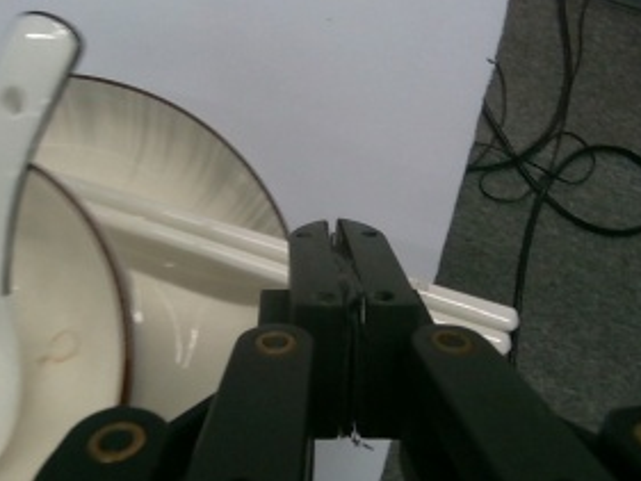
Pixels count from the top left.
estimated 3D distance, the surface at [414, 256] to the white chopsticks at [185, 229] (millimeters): 90
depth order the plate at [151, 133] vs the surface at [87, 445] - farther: plate at [151, 133]
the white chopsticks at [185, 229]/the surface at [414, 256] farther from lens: surface at [414, 256]
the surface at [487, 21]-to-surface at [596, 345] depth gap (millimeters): 680
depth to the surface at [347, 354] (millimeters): 81
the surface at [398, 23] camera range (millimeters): 231
